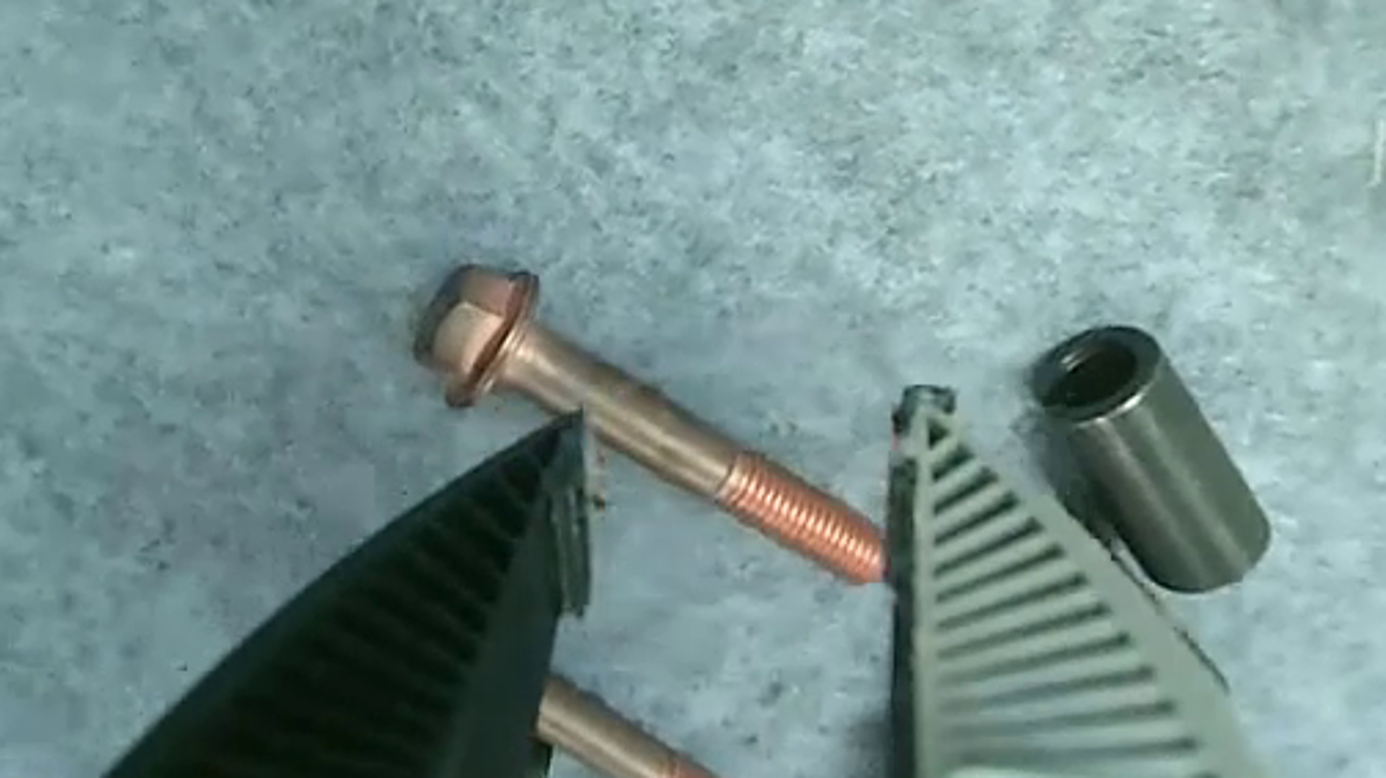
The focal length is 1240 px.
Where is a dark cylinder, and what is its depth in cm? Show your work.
Position in the image: (1126, 419)
Opposite edges: (1072, 338), (1231, 582)
Size in pixels = sqrt((1231 - 1072)**2 + (582 - 338)**2) = 291 px
Real size ~ 3.8 cm
Distance from the camera = focal length * real size / size in pixels = 1240 * 3.8 / 291 = 16.2 cm
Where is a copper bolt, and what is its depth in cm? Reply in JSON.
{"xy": [482, 342], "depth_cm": 15.5}
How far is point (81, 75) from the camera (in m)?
0.158
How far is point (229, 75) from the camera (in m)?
0.157
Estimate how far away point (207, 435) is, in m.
0.180
